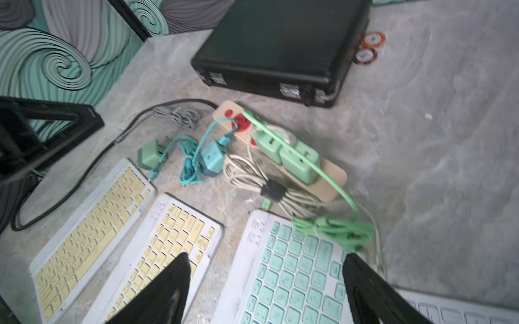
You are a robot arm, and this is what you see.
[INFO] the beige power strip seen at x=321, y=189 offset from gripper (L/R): right: 69 mm
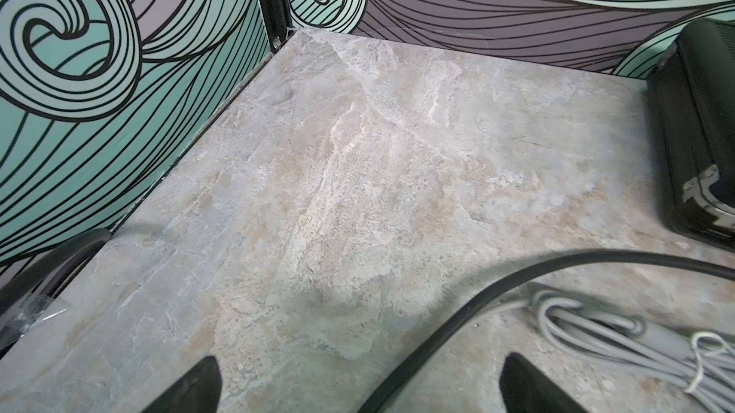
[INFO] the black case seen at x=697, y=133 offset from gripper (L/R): right: 239 mm
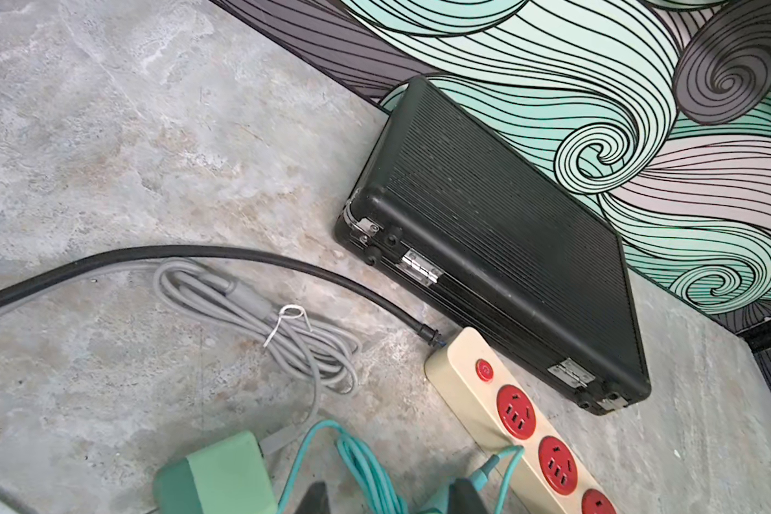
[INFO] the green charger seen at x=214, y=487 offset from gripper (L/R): left: 80 mm
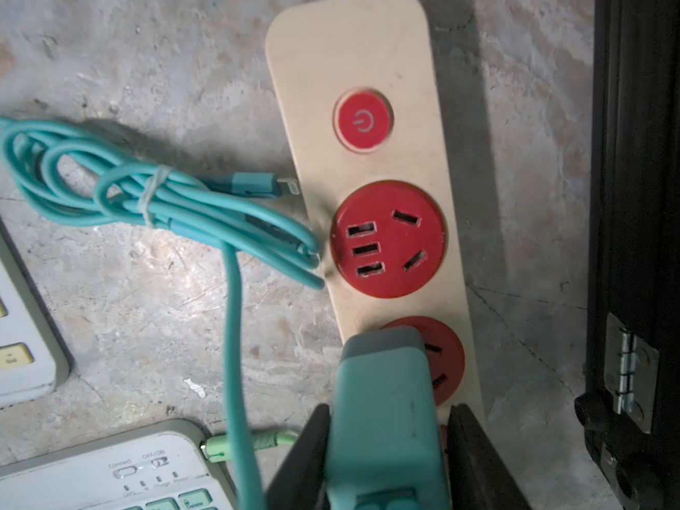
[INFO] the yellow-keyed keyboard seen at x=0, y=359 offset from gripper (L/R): left: 159 mm
